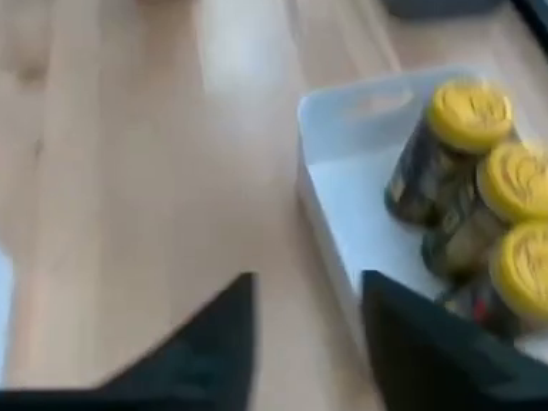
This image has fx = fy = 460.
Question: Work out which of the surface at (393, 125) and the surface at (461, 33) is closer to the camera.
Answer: surface at (393, 125)

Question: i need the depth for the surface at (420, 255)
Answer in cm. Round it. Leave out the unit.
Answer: 34

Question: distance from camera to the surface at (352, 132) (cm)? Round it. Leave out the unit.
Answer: 35

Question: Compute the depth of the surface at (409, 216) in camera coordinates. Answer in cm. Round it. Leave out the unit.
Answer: 34

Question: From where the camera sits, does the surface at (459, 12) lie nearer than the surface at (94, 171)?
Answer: no

